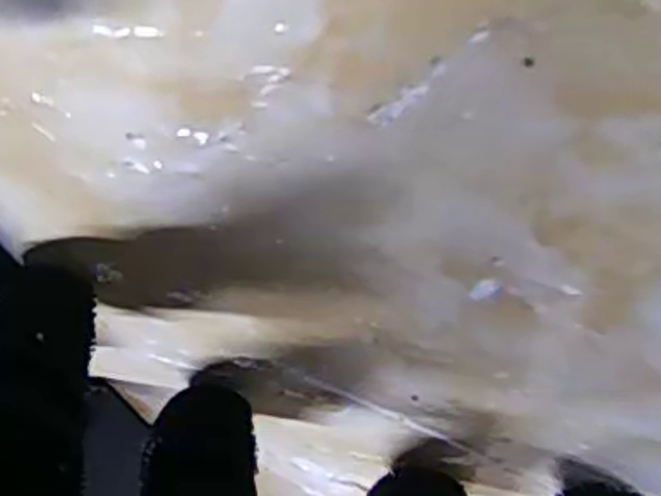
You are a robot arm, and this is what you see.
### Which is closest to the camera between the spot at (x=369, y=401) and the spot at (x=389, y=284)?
The nearer one is the spot at (x=389, y=284).

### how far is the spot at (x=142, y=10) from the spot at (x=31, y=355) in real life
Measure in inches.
~2.2 in

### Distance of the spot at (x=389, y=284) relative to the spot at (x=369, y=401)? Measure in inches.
Straight line: 1.4 in.

